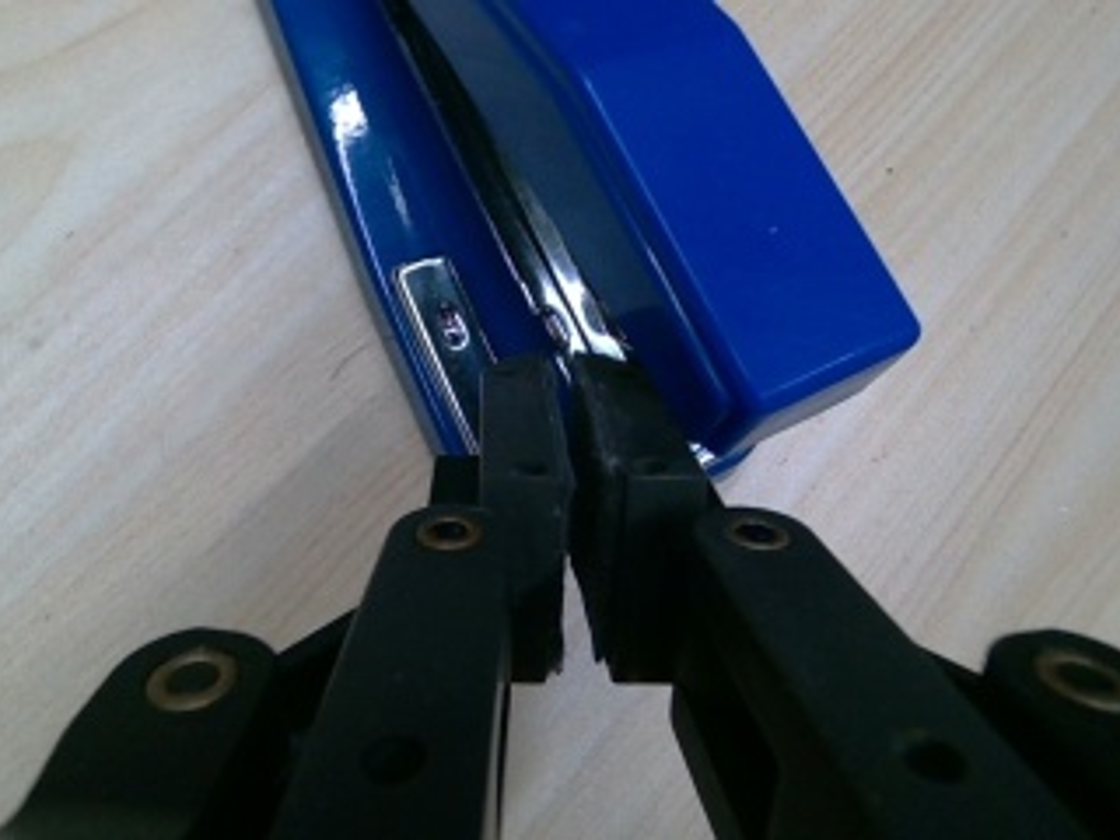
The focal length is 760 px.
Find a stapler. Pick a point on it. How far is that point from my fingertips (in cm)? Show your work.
Where the fingertips would meet: pixel (576, 463), depth ≈ 11.2 cm
Stapler: pixel (593, 204), depth ≈ 9.8 cm
Forward = object depth - fingertip depth = 9.8 - 11.2 = -1.4 cm
Right of the fingertips ≈ 0.1 cm
Down from the fingertips ≈ -3.4 cm
Distance = sqrt(forward^2 + right^2 + down^2) = sqrt((-1.4)^2 + 0.1^2 + (-3.4)^2) = 3.7 cm
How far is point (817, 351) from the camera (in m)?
0.10
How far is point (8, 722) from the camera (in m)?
0.11
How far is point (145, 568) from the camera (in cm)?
11.3
